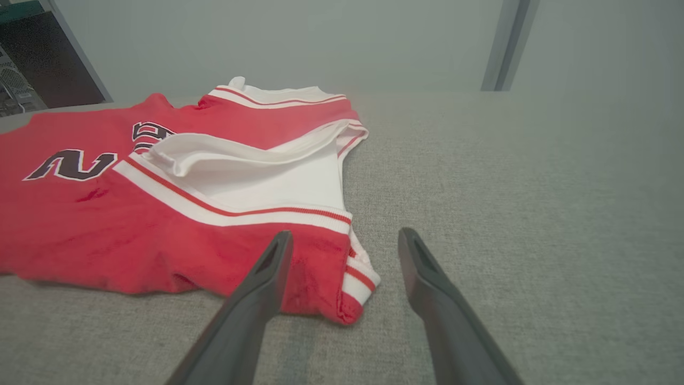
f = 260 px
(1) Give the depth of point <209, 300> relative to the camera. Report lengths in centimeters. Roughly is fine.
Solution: 13
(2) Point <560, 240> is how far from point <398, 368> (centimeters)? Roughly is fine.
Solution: 12
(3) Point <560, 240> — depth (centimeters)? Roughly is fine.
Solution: 14
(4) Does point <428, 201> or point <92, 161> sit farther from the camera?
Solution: point <92, 161>
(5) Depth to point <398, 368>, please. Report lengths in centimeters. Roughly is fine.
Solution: 10
